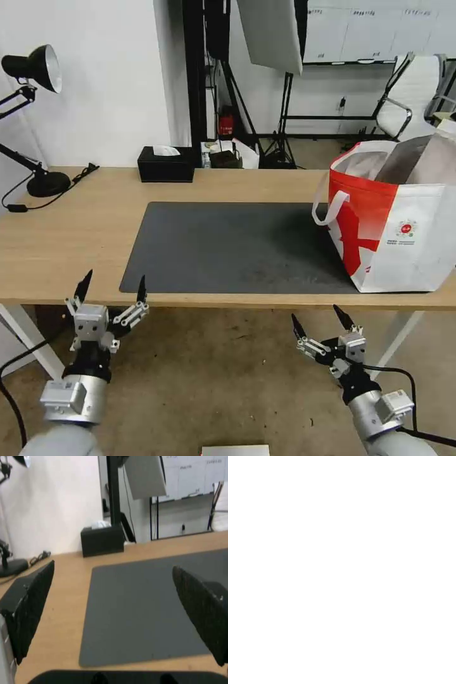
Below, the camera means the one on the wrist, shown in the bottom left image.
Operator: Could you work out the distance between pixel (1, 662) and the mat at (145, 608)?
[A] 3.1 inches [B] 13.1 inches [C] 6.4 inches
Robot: B
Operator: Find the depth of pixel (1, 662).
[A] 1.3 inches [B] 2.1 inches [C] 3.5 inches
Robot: B
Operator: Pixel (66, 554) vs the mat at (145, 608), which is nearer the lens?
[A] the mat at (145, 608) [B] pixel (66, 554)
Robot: A
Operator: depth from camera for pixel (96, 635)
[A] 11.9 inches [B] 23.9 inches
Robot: A
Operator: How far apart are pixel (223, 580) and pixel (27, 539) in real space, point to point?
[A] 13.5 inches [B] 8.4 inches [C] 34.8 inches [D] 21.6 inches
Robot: C
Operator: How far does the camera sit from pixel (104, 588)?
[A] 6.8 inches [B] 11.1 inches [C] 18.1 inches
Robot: C
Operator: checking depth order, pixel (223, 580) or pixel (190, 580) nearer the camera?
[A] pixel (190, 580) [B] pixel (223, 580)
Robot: A
